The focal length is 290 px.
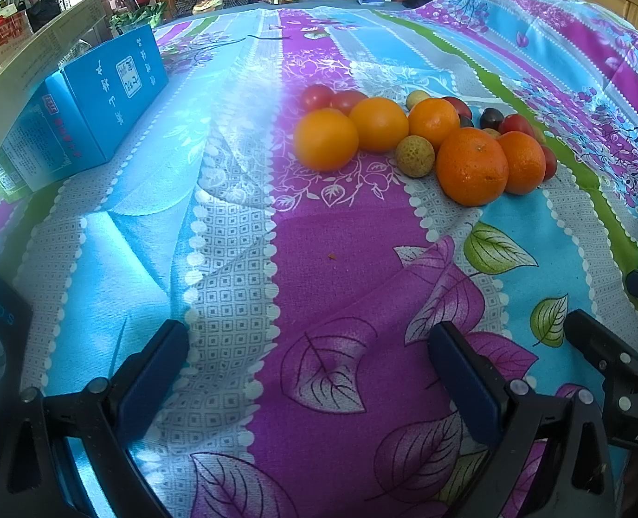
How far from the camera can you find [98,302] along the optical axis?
0.102 metres

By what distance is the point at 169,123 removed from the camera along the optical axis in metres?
0.187

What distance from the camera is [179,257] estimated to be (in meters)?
0.118

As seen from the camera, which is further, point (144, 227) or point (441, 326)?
point (144, 227)

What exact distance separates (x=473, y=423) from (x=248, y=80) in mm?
296

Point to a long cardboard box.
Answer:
[5,106]

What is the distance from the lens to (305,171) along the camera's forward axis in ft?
0.517

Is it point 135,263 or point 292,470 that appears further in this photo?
point 135,263

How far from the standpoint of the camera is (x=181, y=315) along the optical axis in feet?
0.342

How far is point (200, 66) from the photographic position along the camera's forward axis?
0.272 metres

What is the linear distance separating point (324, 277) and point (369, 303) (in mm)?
24

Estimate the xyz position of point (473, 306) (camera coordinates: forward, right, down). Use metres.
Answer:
(0.111, 0.068, 0.021)

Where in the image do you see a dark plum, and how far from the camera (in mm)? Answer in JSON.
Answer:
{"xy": [490, 117], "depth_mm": 189}

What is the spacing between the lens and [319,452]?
7.9 cm

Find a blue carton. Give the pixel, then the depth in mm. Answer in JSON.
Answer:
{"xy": [90, 97], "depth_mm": 125}

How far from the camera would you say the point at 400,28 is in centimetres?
40.3

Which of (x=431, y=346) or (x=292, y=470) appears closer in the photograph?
(x=292, y=470)

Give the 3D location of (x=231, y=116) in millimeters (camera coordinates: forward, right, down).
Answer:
(183, -63, -104)

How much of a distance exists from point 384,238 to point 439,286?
0.114ft

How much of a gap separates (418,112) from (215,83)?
0.199 meters
